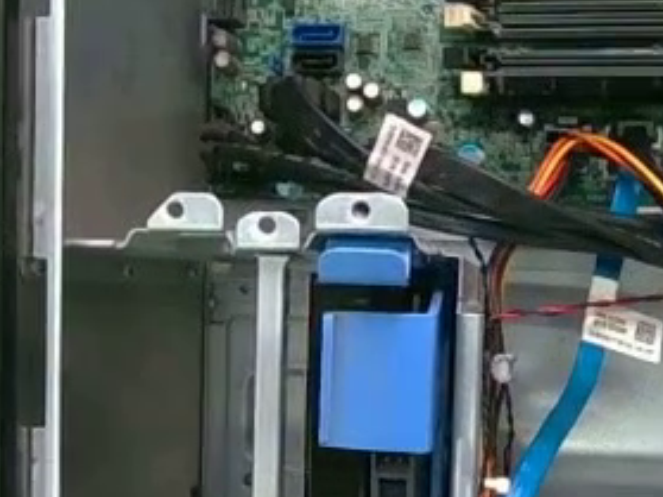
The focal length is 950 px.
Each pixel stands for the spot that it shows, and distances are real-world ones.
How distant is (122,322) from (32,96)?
9.8cm

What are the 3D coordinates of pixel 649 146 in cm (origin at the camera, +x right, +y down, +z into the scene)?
(9.1, -2.9, 27.0)

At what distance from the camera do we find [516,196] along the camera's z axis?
0.811 ft

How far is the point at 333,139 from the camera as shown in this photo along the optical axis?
0.857 feet

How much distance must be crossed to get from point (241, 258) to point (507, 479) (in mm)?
114

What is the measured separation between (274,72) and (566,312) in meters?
0.128

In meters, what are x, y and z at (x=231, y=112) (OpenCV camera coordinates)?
(-0.034, -0.045, 0.328)

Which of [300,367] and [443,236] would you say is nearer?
[300,367]

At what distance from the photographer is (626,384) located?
32.2cm

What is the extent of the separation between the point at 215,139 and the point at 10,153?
0.442 ft

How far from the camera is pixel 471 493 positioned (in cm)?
18.5

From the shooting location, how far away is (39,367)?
17.8 centimetres

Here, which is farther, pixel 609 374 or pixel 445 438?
pixel 609 374

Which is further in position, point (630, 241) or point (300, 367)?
point (630, 241)

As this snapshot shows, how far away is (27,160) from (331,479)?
0.084m

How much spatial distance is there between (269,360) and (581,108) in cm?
16.6

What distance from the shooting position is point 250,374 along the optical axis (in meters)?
0.342

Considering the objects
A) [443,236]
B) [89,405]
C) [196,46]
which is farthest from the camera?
[196,46]

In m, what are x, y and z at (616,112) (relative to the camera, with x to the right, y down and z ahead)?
(0.090, -0.042, 0.302)

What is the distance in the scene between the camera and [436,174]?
250mm

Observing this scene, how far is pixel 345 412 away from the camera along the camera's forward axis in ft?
0.585

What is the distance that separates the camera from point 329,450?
0.598 feet

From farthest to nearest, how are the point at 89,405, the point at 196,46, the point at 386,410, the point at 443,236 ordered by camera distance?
the point at 196,46, the point at 443,236, the point at 89,405, the point at 386,410
